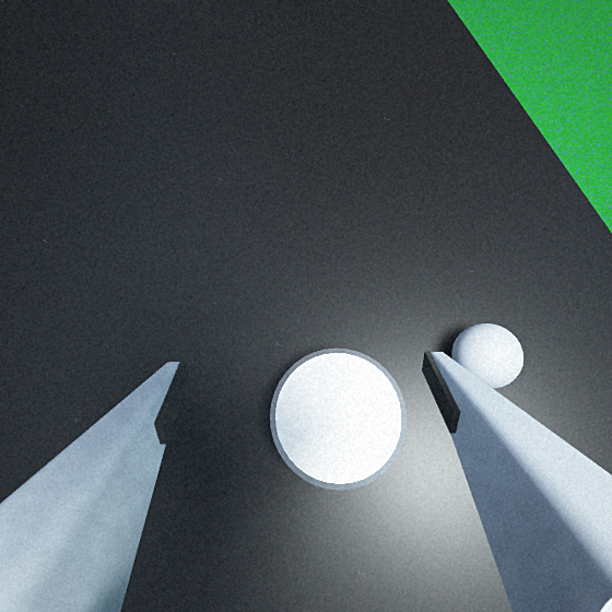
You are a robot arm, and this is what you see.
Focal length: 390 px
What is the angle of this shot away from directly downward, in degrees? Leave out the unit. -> 18
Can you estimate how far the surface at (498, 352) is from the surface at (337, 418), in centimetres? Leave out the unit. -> 10.6
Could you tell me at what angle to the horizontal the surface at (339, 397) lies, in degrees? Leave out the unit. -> 0
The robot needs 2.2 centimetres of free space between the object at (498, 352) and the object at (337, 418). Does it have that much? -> yes
